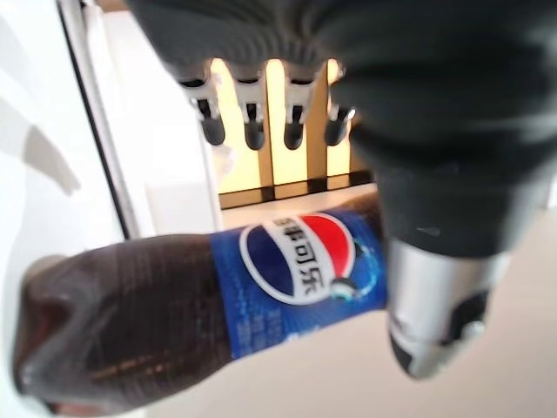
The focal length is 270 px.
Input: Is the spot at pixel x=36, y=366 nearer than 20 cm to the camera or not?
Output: Yes
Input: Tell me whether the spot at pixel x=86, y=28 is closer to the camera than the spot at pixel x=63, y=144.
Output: No
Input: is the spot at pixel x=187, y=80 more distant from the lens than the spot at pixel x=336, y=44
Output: Yes
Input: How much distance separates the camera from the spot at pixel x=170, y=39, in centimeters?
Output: About 7.6 cm
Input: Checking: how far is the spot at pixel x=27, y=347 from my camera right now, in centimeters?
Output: About 8.1 cm
